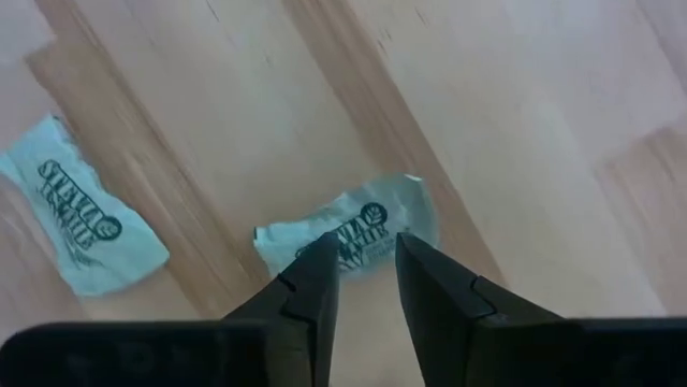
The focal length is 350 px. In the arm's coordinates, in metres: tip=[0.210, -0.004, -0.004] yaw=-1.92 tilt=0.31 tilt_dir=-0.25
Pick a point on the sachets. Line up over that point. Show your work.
Sachets: at (354, 232)
Spot straight below the gripper: (374, 248)
Offset right in the image ≈ -0.007 m
Offset up in the image ≈ 0.005 m
Image right, in the arm's axes = (cos(yaw), sin(yaw)) = (cos(-1.92), sin(-1.92)) = (-0.342, -0.940)
Image up, in the arm's axes = (-sin(yaw), cos(yaw)) = (0.940, -0.342)
Move = offset right · image right + offset up · image up = -0.007 · (-0.342, -0.940) + 0.005 · (0.940, -0.342) = (0.007, 0.005) m
New position = tip + move = (0.210, -0.004) + (0.007, 0.005) = (0.217, 0.001) m
Distance to move = √(0.007² + 0.005²) = 0.009 m
Already lined up (within 0.02 m)? 0.009 < 0.02, so yes
